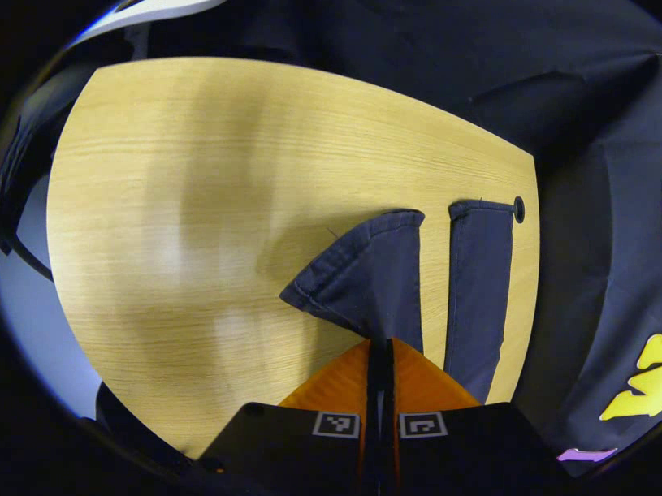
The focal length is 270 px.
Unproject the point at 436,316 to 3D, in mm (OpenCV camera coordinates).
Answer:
(120, 92, 275)

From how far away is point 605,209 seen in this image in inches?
12.24

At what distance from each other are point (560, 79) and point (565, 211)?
0.371 metres

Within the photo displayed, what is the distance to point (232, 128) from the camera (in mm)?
160

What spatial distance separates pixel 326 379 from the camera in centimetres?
9.8

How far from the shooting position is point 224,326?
170mm

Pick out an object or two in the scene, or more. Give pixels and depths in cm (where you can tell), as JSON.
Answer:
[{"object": "jeans", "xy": [371, 274]}, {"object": "desk", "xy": [192, 209], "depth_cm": 15.5}]

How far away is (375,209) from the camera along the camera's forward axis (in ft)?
0.729

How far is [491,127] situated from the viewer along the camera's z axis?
51.8 centimetres

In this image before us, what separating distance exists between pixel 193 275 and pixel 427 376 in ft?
0.504

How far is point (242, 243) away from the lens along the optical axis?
17.4 cm

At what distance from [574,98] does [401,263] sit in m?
0.622

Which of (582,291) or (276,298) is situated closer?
(276,298)

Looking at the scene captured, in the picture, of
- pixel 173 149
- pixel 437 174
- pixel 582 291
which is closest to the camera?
pixel 173 149

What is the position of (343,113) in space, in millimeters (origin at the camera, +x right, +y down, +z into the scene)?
(6, -132, 198)

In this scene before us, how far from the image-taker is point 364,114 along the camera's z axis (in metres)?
0.207

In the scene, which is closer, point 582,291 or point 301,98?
point 301,98

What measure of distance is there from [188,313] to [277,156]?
141 mm
